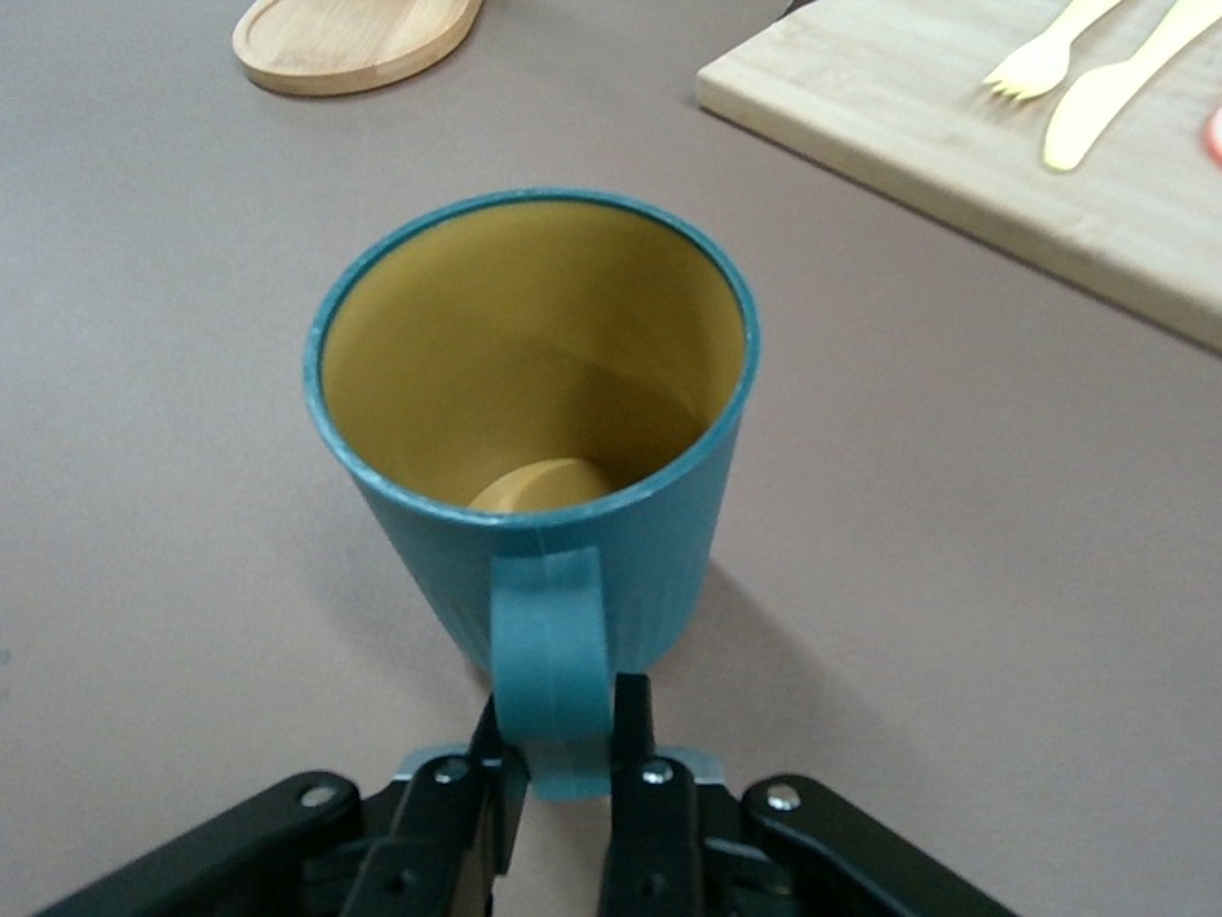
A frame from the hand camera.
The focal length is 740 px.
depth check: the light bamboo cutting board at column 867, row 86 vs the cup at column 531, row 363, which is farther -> The light bamboo cutting board, I'd say.
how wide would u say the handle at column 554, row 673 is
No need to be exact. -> Maybe 2 centimetres.
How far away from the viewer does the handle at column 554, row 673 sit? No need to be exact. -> Approximately 11 centimetres.
